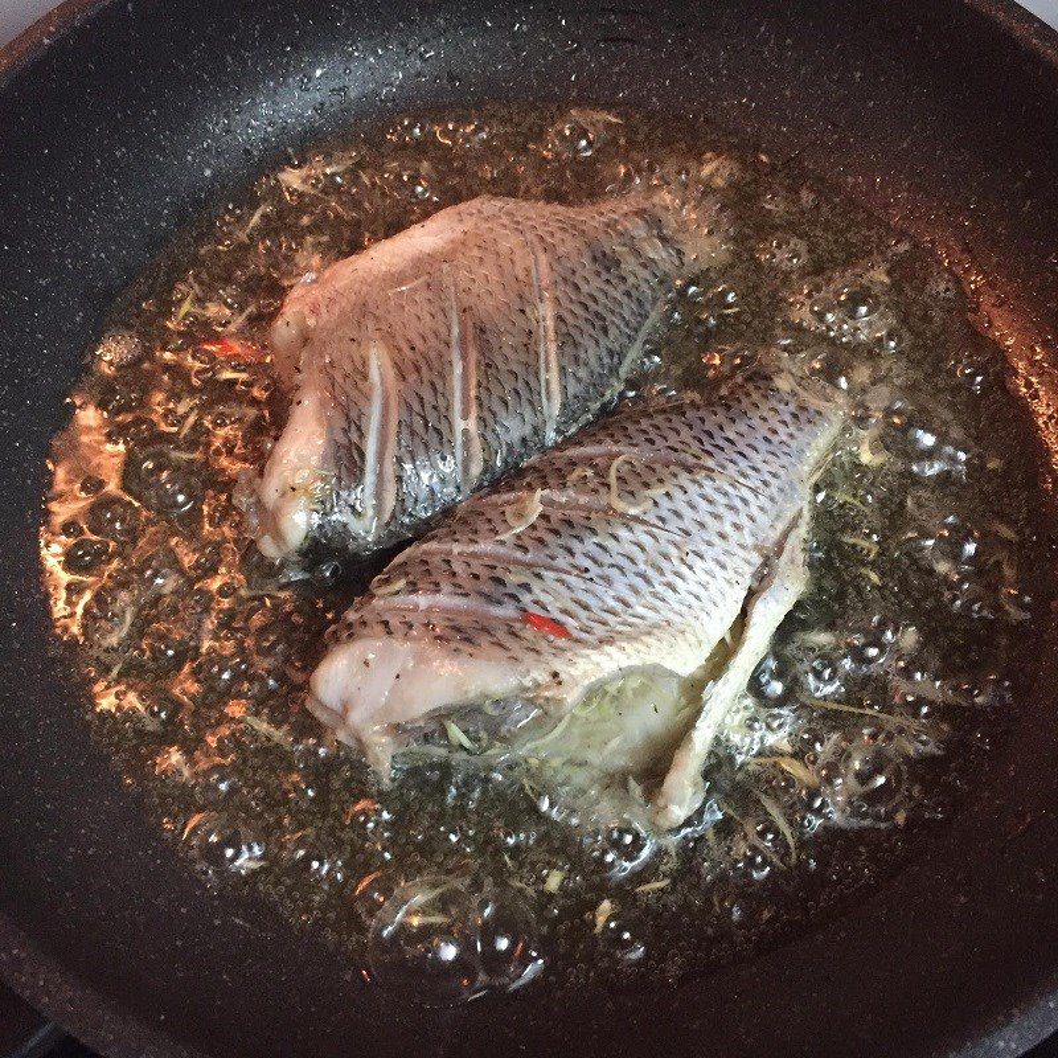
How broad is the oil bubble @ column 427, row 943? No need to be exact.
About 0.03 m, judging by the image.
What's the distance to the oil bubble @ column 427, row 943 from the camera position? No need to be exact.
0.33 m from the camera.
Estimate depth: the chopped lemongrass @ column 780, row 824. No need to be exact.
About 0.34 m.
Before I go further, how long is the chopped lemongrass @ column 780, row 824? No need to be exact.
Looks like 0.02 m.
